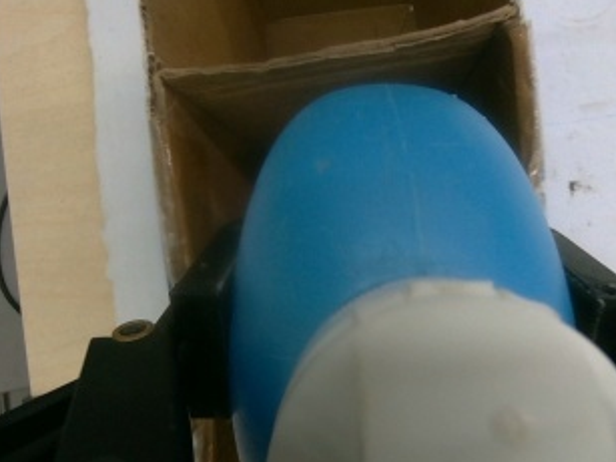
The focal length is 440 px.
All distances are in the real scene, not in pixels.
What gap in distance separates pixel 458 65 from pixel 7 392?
50.15 inches

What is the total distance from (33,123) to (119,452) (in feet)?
1.112

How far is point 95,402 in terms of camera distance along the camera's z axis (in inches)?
2.69

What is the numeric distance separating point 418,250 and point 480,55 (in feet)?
0.249

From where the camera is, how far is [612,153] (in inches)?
9.89

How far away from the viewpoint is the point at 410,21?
0.884 feet

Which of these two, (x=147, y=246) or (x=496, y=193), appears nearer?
(x=496, y=193)

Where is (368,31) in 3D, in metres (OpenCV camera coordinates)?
(0.038, -0.126, 0.273)

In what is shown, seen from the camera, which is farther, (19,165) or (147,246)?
(19,165)

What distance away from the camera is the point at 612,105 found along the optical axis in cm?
25.2

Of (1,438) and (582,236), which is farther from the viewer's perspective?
(582,236)

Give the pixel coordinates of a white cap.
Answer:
(462,384)

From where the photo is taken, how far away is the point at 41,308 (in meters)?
0.328

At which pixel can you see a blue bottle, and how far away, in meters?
(398, 242), 0.077 meters

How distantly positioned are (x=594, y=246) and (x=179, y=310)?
0.259 metres

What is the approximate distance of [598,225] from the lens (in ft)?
0.826

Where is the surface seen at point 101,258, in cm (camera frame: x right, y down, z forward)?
(-14.5, 1.9, 31.9)

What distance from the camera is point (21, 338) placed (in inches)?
41.85

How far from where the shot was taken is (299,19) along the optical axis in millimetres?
278
